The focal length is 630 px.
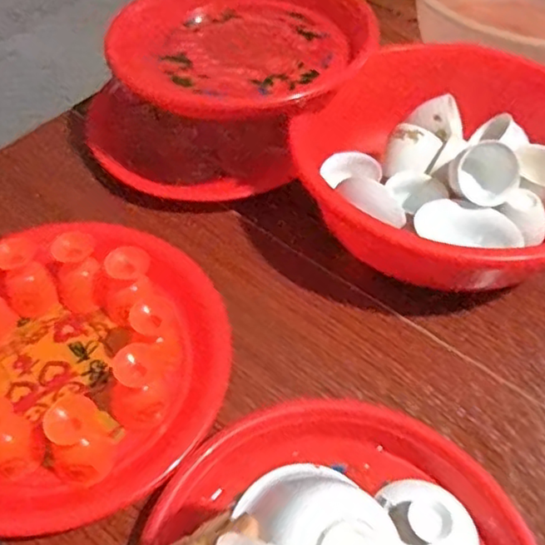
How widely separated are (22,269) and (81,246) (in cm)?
5.6

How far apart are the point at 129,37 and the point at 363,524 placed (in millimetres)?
492

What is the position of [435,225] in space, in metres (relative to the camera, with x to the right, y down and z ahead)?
(0.136, -0.039, 0.534)

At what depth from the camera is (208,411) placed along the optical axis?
0.447m

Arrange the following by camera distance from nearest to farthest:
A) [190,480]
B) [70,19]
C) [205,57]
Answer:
1. [190,480]
2. [205,57]
3. [70,19]

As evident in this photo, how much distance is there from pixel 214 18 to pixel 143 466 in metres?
0.466

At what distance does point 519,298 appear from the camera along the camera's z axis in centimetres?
53.2

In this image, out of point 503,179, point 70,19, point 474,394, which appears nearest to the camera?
point 474,394

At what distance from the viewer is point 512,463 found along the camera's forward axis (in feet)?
1.517

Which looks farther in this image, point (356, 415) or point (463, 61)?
point (463, 61)

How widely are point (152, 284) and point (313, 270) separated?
0.509ft

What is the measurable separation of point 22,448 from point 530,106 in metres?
0.545

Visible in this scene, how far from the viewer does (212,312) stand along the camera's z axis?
1.585 ft

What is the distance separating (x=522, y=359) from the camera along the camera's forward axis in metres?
0.491

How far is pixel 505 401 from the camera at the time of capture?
47.8cm

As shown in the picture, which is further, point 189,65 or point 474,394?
point 189,65

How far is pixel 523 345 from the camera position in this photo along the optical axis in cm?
50.0

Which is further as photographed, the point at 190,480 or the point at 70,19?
the point at 70,19

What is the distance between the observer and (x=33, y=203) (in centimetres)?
69.6

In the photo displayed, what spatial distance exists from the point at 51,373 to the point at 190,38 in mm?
362

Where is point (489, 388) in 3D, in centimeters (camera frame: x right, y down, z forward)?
(16.0, 8.6, 48.2)

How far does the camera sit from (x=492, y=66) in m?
0.616

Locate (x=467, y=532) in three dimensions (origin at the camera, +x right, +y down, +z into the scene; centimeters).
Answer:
(12.4, 16.7, 42.0)
